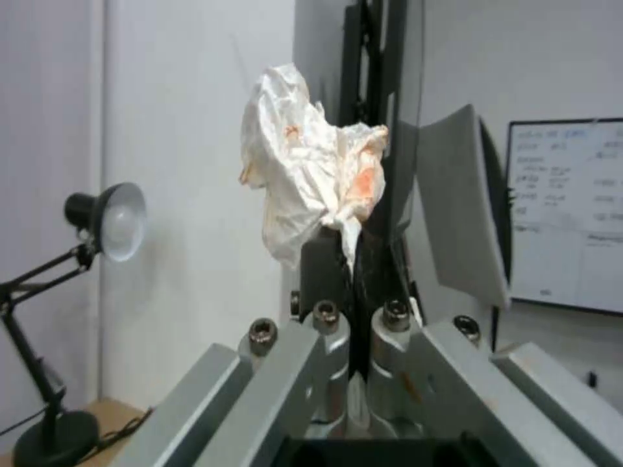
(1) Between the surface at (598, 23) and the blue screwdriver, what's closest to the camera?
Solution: not in this picture
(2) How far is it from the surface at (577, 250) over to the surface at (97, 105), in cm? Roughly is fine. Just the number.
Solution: 279
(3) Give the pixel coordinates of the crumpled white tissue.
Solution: (305, 181)
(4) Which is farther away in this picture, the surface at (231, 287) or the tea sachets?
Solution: not in view
